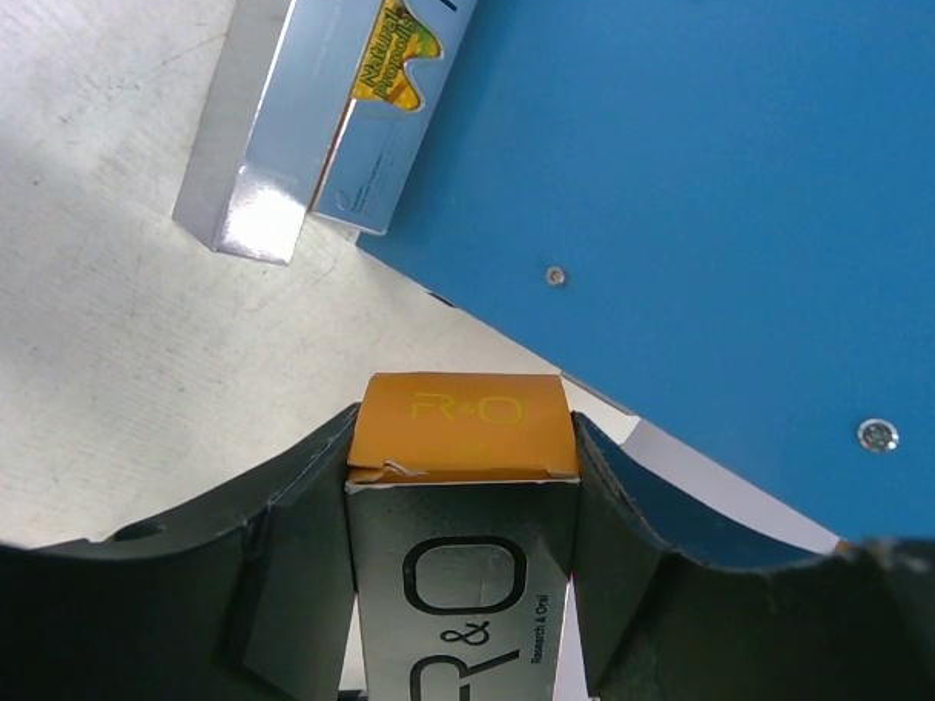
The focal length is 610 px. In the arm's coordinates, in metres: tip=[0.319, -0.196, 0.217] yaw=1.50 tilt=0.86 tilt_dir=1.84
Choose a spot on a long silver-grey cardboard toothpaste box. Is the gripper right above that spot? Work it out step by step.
Long silver-grey cardboard toothpaste box: at (465, 476)
Spot straight below the gripper: (146, 206)
Offset right in the picture ≈ -0.024 m, ignoring height (the point only appears right of the landing spot because of the viewpoint)
Offset up in the picture ≈ 0.017 m, ignoring height (the point only appears below the landing spot because of the viewpoint)
Picture right, in the arm's axes = (cos(yaw), sin(yaw)) = (cos(1.50), sin(1.50)) = (0.071, 0.997)
Picture up, in the arm's axes = (-sin(yaw), cos(yaw)) = (-0.997, 0.071)
Move = offset right × picture right + offset up × picture up = -0.024 × (0.071, 0.997) + 0.017 × (-0.997, 0.071) = (-0.019, -0.023) m
New position = tip + move = (0.319, -0.196) + (-0.019, -0.023) = (0.300, -0.219) m
Length of the move = √((-0.019)² + (-0.023)²) = 0.030 m
Lined up (within 0.02 m)? 0.030 ≥ 0.02, so no
